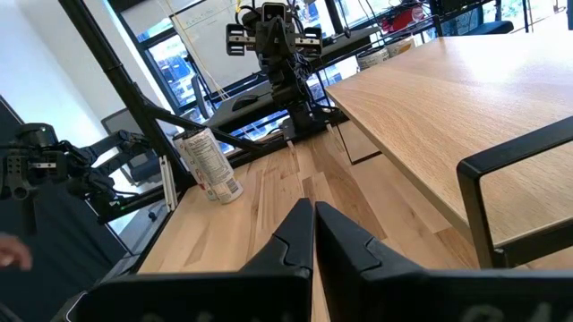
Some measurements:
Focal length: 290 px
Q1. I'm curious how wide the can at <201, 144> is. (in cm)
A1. 5.3 centimetres.

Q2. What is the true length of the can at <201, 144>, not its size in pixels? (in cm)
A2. 15.5 centimetres.

